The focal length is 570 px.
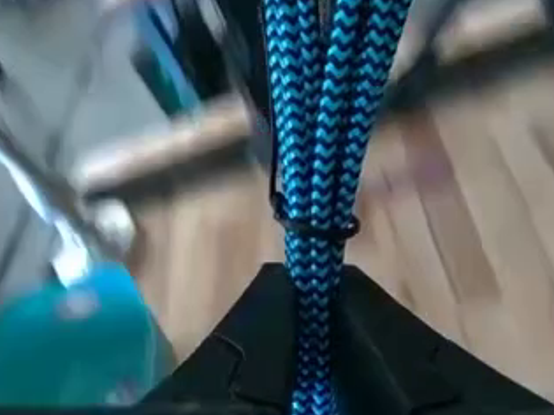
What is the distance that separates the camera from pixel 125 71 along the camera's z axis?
3.705 meters

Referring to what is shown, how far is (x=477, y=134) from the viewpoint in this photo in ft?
2.209

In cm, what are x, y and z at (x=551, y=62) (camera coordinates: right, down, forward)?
(33.8, -17.9, 70.7)

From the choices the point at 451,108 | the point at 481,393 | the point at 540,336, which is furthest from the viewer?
the point at 451,108

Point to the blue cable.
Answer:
(319, 94)

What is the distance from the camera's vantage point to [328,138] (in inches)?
3.26

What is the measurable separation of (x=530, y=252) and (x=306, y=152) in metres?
0.511

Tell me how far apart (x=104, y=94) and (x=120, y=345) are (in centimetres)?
320.4

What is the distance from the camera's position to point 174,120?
240.3 cm

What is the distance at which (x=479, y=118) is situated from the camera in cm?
69.1

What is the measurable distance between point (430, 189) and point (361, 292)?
577 millimetres

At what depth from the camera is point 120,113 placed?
129.38 inches

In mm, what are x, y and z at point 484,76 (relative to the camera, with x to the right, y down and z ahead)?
(261, -165, 721)

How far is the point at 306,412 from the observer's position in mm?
95

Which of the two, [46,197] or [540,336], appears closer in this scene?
[540,336]

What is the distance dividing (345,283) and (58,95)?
4.132m

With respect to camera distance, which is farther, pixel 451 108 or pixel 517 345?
pixel 451 108

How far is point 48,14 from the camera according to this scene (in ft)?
17.619
